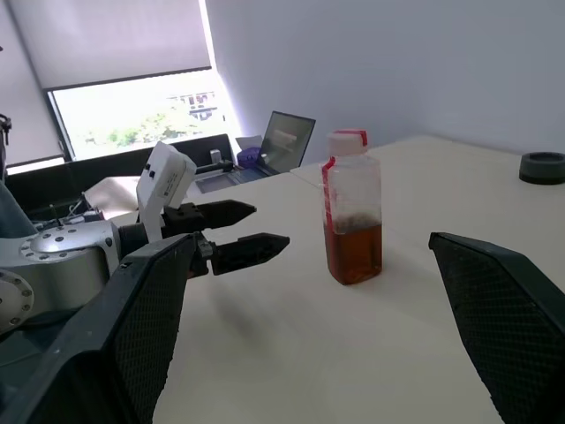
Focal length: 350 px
Give me the longest visible dimension of the bottle. I need it in cm.
15.9 cm
How wide is the bottle, so I know how far to open the claw? I need it in cm.
5.8 cm
How far does the camera sit from the laptop? I need it in cm.
119.2 cm
What's the camera's distance to the bottle? I need it in cm.
32.4 cm
